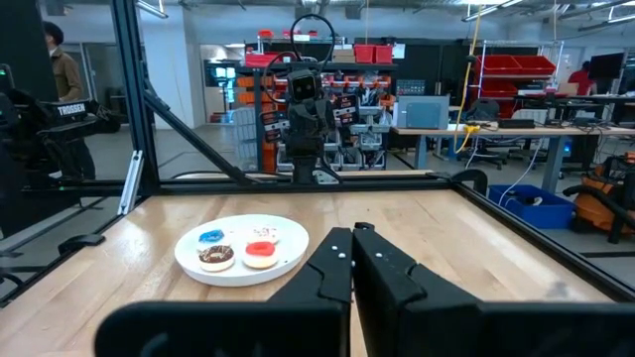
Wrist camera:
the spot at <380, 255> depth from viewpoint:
0.08 m
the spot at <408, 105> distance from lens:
2.35 m
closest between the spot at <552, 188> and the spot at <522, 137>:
the spot at <522, 137>
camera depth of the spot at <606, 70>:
3.37 m
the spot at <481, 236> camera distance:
0.54 m
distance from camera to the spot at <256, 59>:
2.78 m
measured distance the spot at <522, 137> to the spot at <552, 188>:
0.76 m
